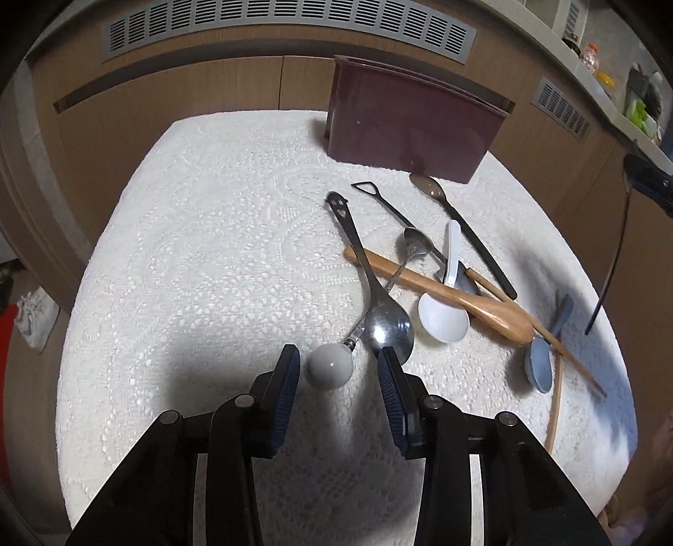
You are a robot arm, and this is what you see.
point column 503, row 208 camera distance: 10.3 in
lens-to-point column 347, row 266 distance: 6.4 in
point column 343, row 85 depth value: 6.9 in
depth reading for point column 207, row 359: 4.5 in
distance camera to point column 274, row 422: 2.7 in
point column 328, row 453 z distance from camera: 3.9 in
measured depth of point column 367, row 444: 4.1 in
